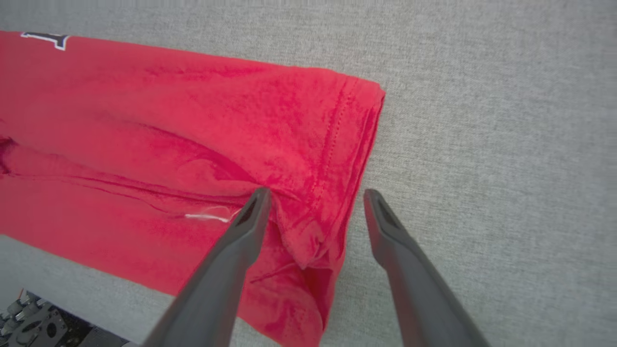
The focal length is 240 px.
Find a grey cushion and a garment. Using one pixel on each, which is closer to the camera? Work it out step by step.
Grey cushion: at (493, 70), depth ~ 12.5 cm
Garment: at (148, 130), depth ~ 14.7 cm
Comparison: 12.5 < 14.7
Answer: grey cushion
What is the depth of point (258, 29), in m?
0.15
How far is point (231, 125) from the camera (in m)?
0.13
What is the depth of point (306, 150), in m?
0.13
